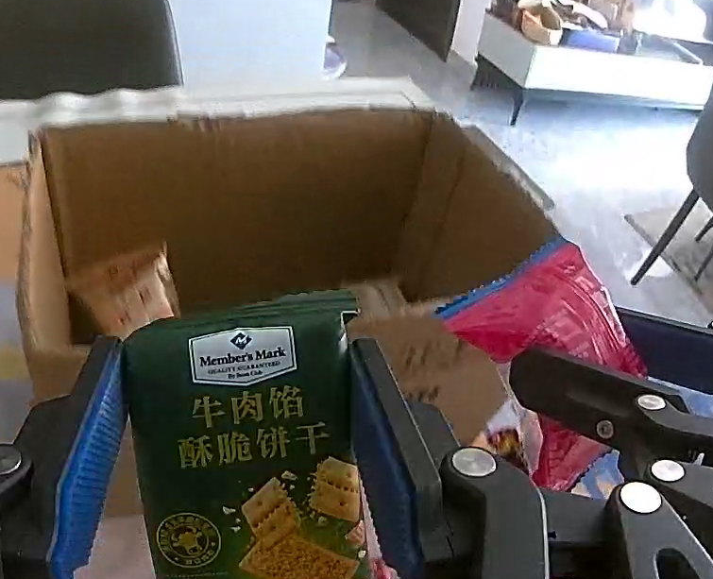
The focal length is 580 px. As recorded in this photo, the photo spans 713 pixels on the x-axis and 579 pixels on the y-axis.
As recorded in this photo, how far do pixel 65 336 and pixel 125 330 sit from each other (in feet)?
0.109

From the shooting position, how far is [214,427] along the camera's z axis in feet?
0.360

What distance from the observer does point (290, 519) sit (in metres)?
0.113

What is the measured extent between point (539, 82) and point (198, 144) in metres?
2.286

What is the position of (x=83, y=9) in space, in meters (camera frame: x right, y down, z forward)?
(-0.309, -0.323, 0.561)

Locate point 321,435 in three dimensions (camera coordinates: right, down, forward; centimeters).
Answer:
(-0.6, 3.0, 11.5)

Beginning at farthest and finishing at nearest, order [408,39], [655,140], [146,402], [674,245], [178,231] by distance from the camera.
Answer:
[408,39]
[655,140]
[674,245]
[178,231]
[146,402]

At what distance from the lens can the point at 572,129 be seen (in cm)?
246.1

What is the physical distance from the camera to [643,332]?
17.0cm

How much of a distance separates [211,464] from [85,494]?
1.31 inches

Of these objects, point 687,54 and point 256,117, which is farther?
point 687,54

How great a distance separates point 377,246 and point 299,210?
2.76 inches

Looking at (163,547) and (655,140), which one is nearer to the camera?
(163,547)

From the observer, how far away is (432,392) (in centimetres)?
26.2

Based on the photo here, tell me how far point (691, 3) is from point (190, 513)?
374.4cm

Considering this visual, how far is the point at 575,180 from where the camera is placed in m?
2.132

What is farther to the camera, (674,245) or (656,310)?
(674,245)

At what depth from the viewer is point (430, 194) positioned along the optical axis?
1.164 ft

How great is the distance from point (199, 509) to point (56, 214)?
231mm

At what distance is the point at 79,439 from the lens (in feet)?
0.265

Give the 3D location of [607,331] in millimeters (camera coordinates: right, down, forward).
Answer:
(78, 15, 167)

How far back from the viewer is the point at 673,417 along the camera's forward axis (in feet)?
0.400

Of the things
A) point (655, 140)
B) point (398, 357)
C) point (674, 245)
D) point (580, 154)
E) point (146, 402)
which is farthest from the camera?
point (655, 140)
